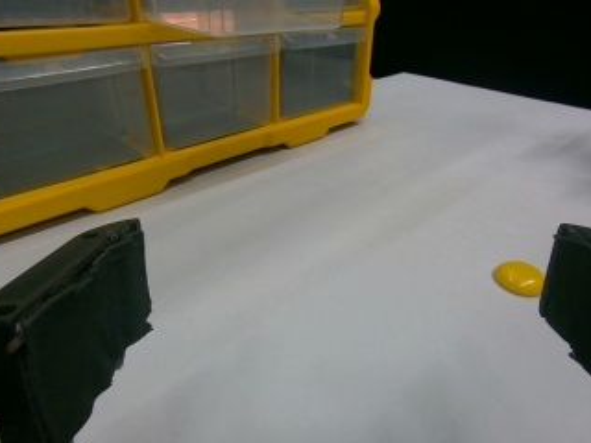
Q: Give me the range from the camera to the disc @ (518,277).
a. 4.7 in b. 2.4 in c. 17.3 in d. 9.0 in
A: d. 9.0 in
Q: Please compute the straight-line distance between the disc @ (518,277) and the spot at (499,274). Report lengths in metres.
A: 0.010 m
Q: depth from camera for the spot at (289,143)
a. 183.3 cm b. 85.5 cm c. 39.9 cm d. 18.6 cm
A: c. 39.9 cm
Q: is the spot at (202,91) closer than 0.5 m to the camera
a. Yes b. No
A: a. Yes
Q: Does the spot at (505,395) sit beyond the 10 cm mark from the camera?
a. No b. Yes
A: b. Yes
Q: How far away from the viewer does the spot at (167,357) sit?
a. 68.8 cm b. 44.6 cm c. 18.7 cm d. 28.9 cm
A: c. 18.7 cm
